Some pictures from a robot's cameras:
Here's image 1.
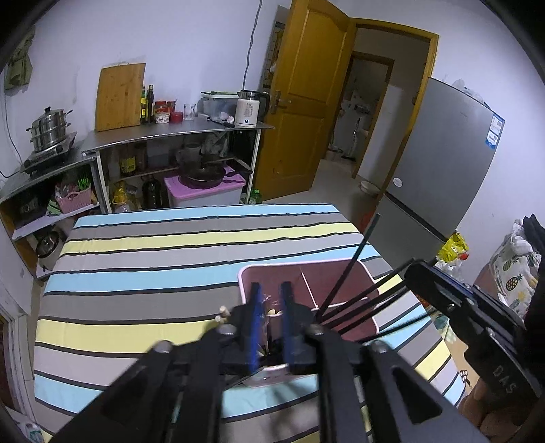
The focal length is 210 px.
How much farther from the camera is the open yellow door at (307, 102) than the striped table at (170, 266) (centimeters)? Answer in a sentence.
The depth gap between the striped table at (170, 266) and the farther open yellow door at (307, 102) is 110.8 centimetres.
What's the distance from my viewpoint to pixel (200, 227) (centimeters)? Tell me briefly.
The distance between the lens and pixel (200, 227) is 44.0 centimetres.
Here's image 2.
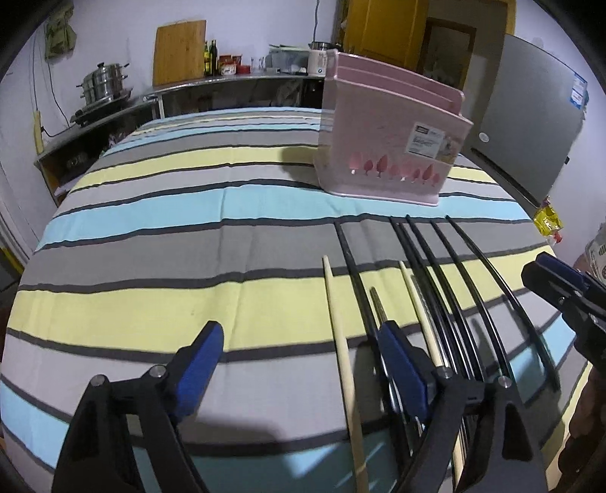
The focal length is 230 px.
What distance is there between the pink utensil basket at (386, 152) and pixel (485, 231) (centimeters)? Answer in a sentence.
In the real scene, the pink utensil basket at (386, 152) and pixel (485, 231) are separated by 15.8 centimetres, point to point.
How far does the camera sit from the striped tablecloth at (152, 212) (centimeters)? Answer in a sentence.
The z-distance from the camera to the striped tablecloth at (152, 212) is 17.7 centimetres.
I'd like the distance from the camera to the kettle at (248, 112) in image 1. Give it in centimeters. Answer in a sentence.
The kettle at (248, 112) in image 1 appears at a camera distance of 112.1 centimetres.
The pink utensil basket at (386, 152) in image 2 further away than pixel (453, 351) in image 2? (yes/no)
Yes
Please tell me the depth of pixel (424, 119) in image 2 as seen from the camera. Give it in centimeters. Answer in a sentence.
The photo places pixel (424, 119) in image 2 at a depth of 15.6 centimetres.
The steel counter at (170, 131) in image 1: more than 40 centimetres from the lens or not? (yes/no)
Yes
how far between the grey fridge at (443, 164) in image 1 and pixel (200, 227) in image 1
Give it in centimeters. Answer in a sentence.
The grey fridge at (443, 164) in image 1 and pixel (200, 227) in image 1 are 113.1 centimetres apart.
